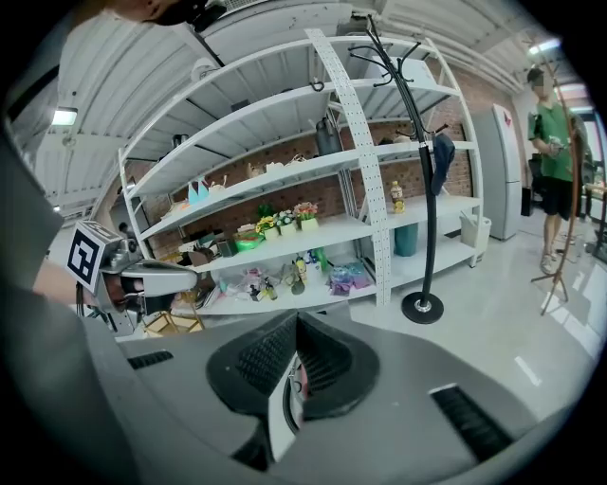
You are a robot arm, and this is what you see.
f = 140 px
Which is nearer to us in this shot, pixel [217, 316] or pixel [351, 115]?
Answer: pixel [351, 115]
What's the z-distance of pixel [345, 174] from the camera? Round it.
Answer: roughly 4 feet
Compute the norm of the vector from pixel [269, 268] to pixel [351, 115]. Round it.
Answer: roughly 5 feet
Of pixel [269, 268] and pixel [245, 301], is the latter farther from the camera? (Y/N)
Answer: N
Pixel [217, 316] from pixel [254, 278], distance? Round it.
Answer: roughly 2 feet
Pixel [244, 200] — depth? Round it.
Answer: roughly 4 feet
